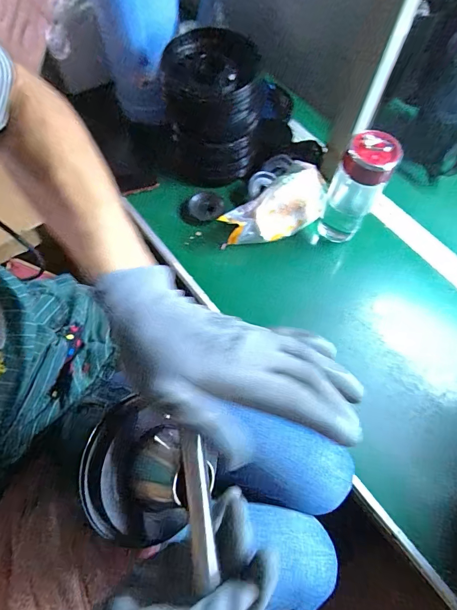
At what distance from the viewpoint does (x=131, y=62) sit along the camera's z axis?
0.610 m

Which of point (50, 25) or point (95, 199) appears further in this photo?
point (50, 25)

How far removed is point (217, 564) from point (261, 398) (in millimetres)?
143

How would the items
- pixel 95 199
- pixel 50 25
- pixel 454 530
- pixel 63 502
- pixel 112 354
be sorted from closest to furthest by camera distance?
pixel 95 199 → pixel 63 502 → pixel 112 354 → pixel 454 530 → pixel 50 25

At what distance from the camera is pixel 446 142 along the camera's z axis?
2.265 ft

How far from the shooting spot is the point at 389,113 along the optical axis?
0.841 metres

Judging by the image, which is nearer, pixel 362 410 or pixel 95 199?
pixel 95 199

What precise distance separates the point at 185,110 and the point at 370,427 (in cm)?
56.1

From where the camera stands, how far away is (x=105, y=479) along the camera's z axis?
0.289 metres

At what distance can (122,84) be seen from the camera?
0.657m

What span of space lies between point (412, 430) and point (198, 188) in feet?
1.641

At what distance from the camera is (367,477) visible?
18.98 inches

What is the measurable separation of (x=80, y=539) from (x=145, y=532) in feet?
0.294

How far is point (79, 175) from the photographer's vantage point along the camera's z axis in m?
0.284

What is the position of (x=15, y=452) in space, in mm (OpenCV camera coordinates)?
(-213, 148, 374)

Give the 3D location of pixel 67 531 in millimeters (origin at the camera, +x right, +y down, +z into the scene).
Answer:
(-149, 209, 346)

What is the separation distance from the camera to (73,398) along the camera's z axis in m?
0.397

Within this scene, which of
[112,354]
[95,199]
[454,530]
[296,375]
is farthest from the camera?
[454,530]

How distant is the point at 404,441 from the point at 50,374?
45.1 cm

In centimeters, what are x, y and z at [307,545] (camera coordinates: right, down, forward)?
(7.7, 23.3, 36.3)

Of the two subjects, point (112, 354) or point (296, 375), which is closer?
point (296, 375)

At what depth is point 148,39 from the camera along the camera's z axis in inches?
22.44

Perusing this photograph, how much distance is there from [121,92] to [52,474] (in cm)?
62.4
